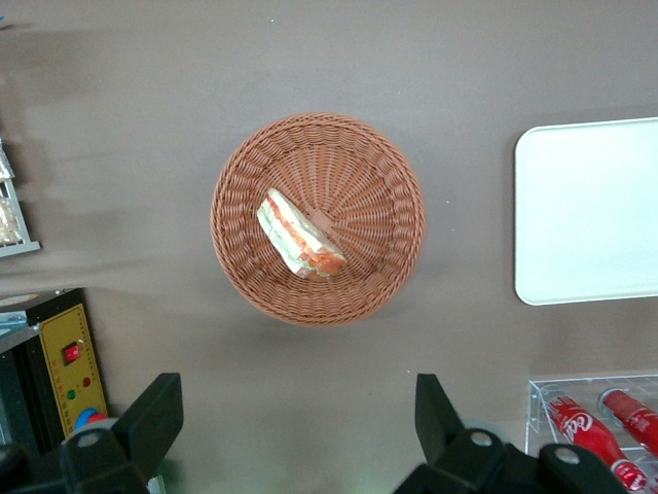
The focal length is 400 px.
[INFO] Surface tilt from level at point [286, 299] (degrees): 50
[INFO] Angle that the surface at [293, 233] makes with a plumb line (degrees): 44
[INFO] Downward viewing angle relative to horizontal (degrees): 81
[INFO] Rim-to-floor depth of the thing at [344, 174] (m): 0.043
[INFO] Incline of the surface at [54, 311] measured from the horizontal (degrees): 89
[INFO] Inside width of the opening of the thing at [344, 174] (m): 0.275
